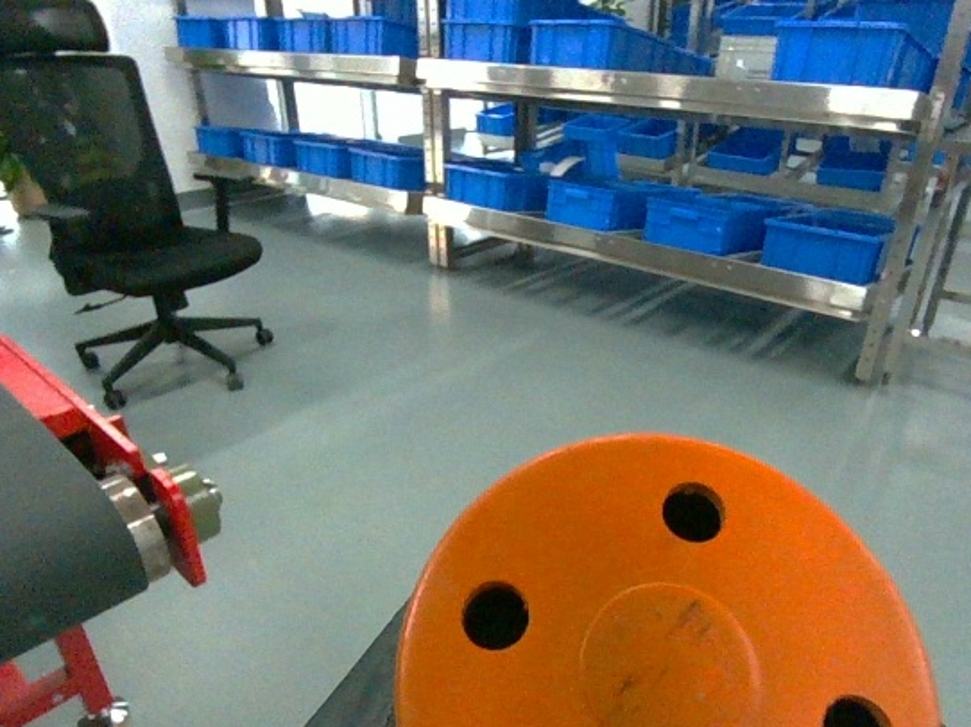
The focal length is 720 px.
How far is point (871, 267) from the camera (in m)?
2.196
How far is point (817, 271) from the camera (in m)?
2.259
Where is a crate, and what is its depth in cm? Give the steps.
Location: (833, 244)
Edges: (765, 230), (883, 253)
Apparent size = √((883 − 765)² + (253 − 230)²) = 120 px
Physical size ≈ 35.7 cm
Depth = focal length × physical size / apparent size = 720 × 35.7 / 120 = 214.2 cm
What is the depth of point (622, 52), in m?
2.409
